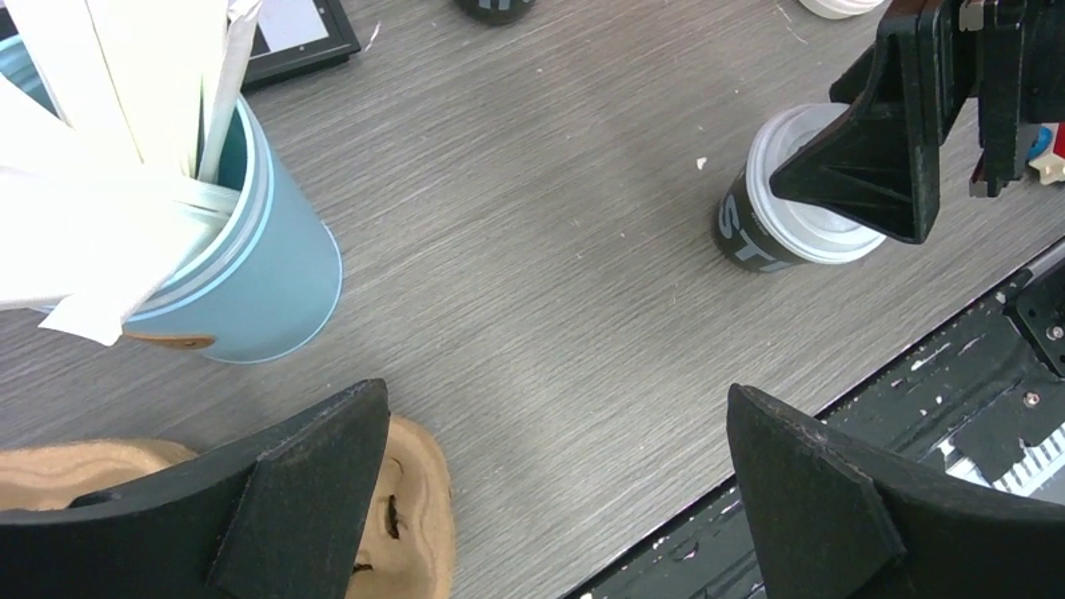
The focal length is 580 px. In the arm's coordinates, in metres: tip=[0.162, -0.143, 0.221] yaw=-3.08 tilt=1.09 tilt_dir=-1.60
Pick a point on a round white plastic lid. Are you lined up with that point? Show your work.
Round white plastic lid: at (822, 236)
Spot straight below the gripper: (499, 425)
Error right in the image ~ 0.162 m
Error up in the image ~ 0.097 m
Image right, in the arm's axes = (cos(yaw), sin(yaw)) = (cos(-3.08), sin(-3.08)) = (-0.998, -0.062)
Image up, in the arm's axes = (-sin(yaw), cos(yaw)) = (0.062, -0.998)
Move = error right * image right + error up * image up = 0.162 * (-0.998, -0.062) + 0.097 * (0.062, -0.998) = (-0.156, -0.107) m
Target = tip + move = (0.162, -0.143) + (-0.156, -0.107) = (0.006, -0.250) m
Length of the move = sqrt((-0.156)**2 + (-0.107)**2) = 0.189 m
Lined up (within 0.02 m)? 0.189 >= 0.02, so no
